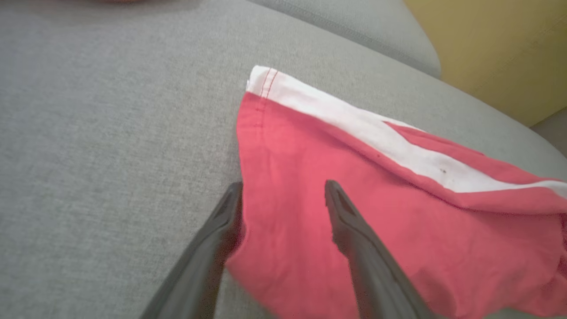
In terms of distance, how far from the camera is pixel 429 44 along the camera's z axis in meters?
0.595

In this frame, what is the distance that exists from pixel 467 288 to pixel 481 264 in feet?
0.076

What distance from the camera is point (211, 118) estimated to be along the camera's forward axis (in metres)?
0.152

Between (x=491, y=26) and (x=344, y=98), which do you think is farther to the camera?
(x=491, y=26)

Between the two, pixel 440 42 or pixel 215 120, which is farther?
pixel 440 42

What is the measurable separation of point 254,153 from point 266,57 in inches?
4.85

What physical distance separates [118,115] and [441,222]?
22.2 cm

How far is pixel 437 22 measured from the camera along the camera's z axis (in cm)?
66.3

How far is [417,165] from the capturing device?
0.167m

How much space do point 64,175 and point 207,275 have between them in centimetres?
10.5

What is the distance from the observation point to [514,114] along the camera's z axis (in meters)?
0.555

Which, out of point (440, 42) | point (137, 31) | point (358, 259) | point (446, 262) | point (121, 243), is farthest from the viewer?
point (440, 42)

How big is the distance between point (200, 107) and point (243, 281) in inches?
4.62

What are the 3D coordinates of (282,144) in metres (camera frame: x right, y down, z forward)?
(0.000, -0.017, 0.150)

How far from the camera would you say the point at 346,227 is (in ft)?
0.263

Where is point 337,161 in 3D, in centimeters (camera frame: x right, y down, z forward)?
(3.8, -0.5, 15.1)

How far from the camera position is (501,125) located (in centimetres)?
34.4

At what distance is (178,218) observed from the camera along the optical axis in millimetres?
117

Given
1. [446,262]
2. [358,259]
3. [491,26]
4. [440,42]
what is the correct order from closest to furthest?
[358,259], [446,262], [491,26], [440,42]

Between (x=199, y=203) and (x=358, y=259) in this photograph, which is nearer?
(x=358, y=259)

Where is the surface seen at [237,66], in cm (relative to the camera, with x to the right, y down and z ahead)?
(-4.1, -9.1, 19.0)

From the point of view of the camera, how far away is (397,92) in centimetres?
26.1

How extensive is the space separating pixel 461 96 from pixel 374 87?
0.224 m
